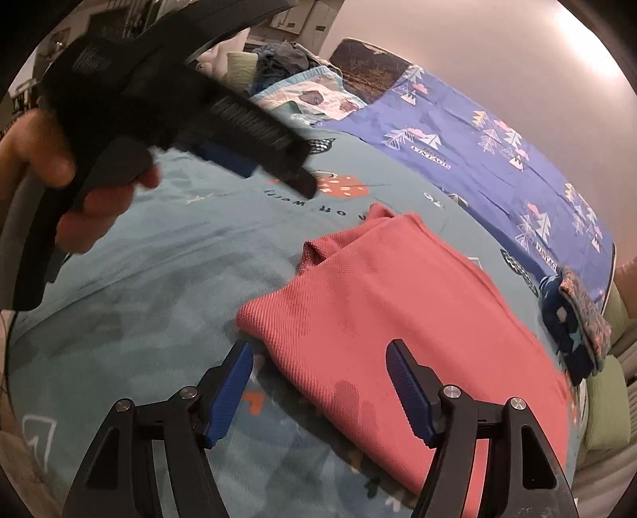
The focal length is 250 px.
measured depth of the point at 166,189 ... 303 millimeters.
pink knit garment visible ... 1.
